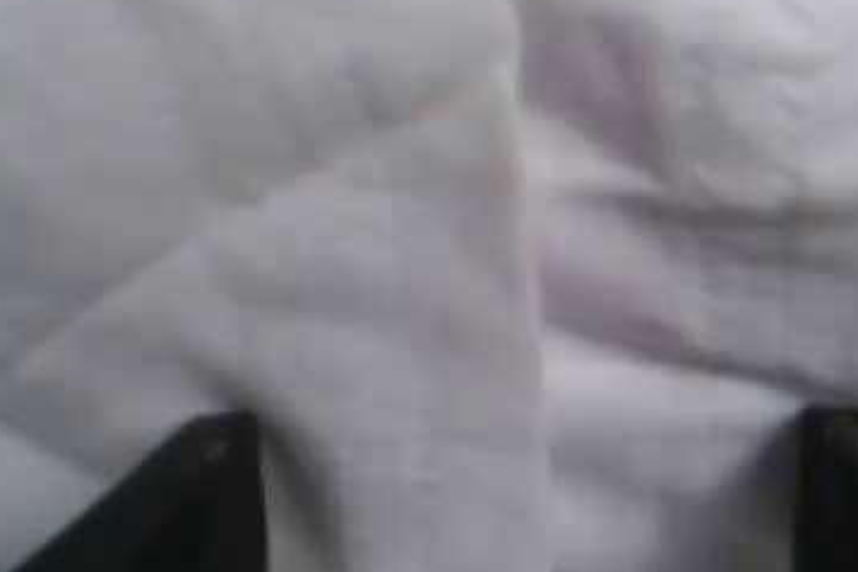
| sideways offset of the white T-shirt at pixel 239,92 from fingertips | Left: 0.025 m |
